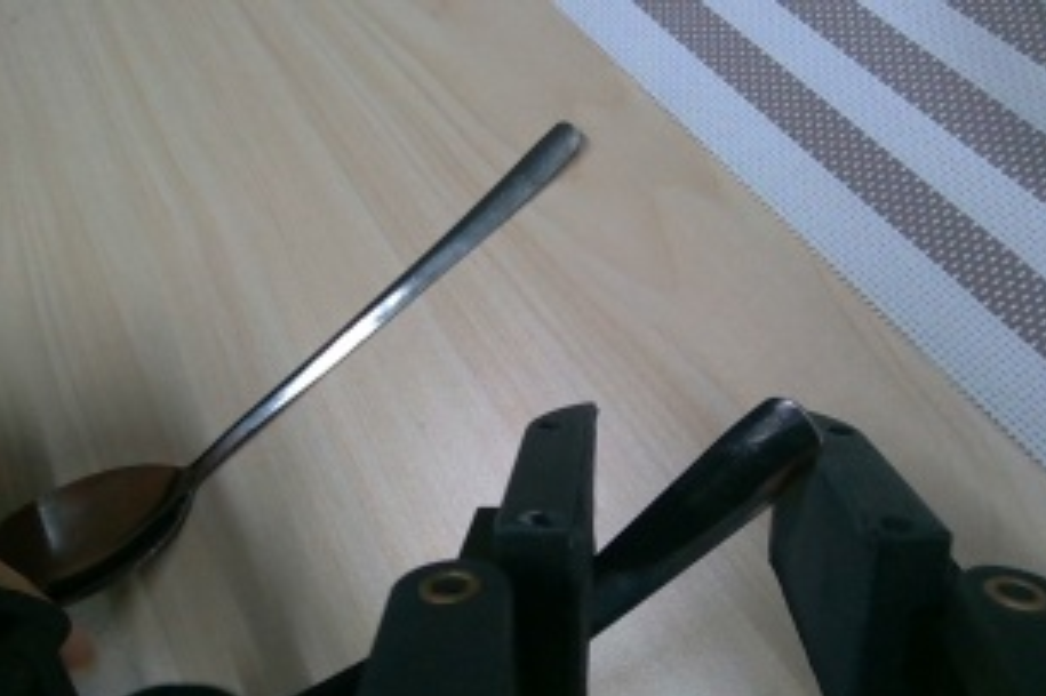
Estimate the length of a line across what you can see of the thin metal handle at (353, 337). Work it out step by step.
Physical size ≈ 13.7 cm
Edges: (190, 489), (578, 130)
Apparent size = √((578 − 190)² + (489 − 130)²) = 529 px
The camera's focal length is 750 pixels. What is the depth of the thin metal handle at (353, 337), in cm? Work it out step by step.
Distance = focal length × physical size / apparent size = 750 × 13.7 / 529 = 19.4 cm
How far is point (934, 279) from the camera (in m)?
0.148
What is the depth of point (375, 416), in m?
0.183
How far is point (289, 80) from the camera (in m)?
0.231
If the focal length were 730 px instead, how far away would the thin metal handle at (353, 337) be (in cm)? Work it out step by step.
Distance = focal length × physical size / apparent size = 730 × 13.7 / 529 = 18.9 cm
